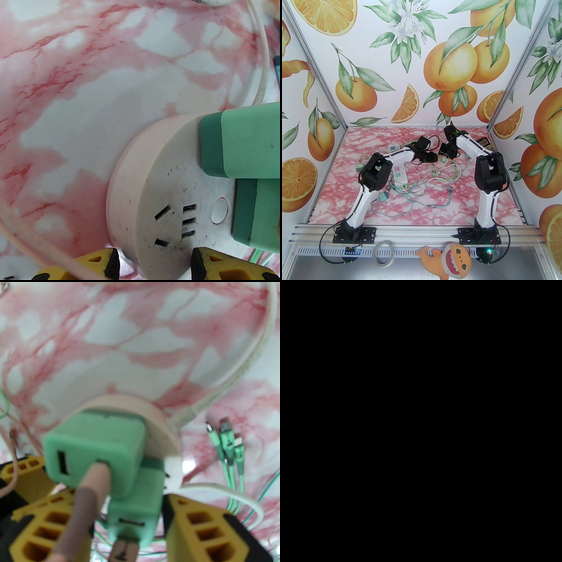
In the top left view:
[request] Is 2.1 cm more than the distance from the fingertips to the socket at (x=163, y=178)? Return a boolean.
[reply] false
